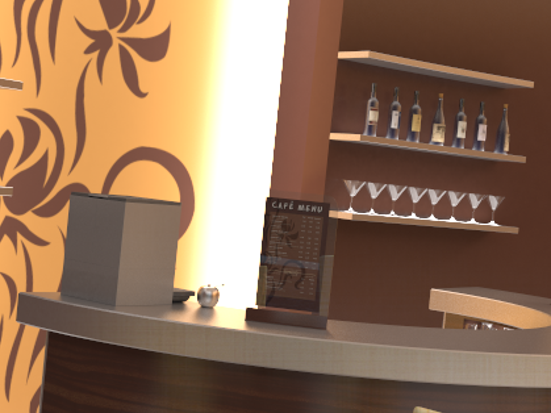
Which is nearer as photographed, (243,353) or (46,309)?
(243,353)

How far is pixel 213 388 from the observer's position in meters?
3.48

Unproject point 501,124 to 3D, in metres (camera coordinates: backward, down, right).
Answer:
(-6.91, -0.49, 1.35)

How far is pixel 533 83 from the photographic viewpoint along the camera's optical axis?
22.5 ft

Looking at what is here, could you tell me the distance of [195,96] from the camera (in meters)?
6.67

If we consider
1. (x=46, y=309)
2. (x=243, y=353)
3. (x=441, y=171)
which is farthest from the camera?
(x=441, y=171)

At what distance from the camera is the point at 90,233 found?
3.77m

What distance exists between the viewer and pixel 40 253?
237 inches

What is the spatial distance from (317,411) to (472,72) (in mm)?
3619

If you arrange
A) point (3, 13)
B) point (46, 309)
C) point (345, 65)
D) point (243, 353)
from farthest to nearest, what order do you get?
point (345, 65) > point (3, 13) > point (46, 309) > point (243, 353)

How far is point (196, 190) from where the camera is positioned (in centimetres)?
674

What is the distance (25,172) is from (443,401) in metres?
3.11

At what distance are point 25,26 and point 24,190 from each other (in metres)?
0.81

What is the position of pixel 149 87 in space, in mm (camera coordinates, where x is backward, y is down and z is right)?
(-6426, -654, -692)

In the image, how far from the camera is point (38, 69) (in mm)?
5911

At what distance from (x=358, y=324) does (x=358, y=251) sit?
2753 millimetres

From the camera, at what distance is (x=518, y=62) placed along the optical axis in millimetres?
7112

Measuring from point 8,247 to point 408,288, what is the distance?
233 cm

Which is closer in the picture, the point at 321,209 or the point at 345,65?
the point at 321,209

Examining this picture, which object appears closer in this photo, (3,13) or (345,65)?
(3,13)

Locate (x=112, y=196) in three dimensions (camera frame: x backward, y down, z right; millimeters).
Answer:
(-3730, -31, -519)

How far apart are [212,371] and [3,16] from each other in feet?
9.54

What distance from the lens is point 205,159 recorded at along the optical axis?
267 inches
